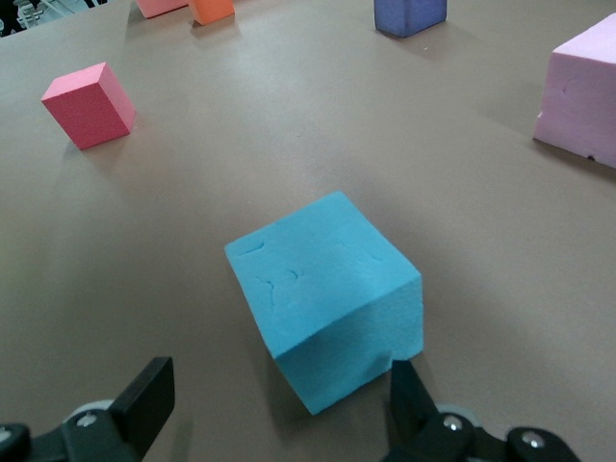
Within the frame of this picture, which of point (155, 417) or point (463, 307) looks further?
point (463, 307)

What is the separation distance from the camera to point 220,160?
0.334 metres

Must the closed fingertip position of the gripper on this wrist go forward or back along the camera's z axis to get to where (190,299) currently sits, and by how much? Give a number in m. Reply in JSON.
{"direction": "forward", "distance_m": 0.067}

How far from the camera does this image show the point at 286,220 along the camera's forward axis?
0.169 metres

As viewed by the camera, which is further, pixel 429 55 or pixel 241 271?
pixel 429 55

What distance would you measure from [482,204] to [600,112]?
84 mm

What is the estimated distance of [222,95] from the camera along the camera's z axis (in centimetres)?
42.9

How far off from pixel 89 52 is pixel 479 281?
0.808m

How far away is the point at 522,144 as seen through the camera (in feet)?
0.861

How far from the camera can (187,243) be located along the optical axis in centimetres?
26.8

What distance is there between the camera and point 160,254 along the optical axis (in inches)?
10.46

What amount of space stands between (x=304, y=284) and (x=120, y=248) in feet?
0.645

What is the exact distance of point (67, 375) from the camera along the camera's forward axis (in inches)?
8.32

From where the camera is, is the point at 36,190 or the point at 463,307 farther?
the point at 36,190

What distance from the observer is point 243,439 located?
0.167 m

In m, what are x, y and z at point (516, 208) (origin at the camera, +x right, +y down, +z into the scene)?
(0.125, -0.015, 0.224)

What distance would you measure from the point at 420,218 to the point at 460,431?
0.499 feet

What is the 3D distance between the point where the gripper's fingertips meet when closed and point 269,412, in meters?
0.027

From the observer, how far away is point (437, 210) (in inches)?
9.33

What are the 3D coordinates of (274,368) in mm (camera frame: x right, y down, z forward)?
(-18, 69, 188)

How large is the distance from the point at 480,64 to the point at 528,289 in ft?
0.839

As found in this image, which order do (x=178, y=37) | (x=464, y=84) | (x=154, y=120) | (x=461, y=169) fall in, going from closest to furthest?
(x=461, y=169) → (x=464, y=84) → (x=154, y=120) → (x=178, y=37)

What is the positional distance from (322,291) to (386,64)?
0.331 m

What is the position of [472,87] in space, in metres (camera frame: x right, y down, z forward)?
(0.144, -0.129, 0.328)

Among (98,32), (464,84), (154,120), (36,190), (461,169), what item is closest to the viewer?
(461,169)

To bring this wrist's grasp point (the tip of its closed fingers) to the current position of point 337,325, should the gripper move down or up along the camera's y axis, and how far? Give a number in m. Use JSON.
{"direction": "up", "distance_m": 0.027}

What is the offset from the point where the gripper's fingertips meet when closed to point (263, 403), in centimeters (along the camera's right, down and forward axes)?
(-1.2, 2.2, 1.3)
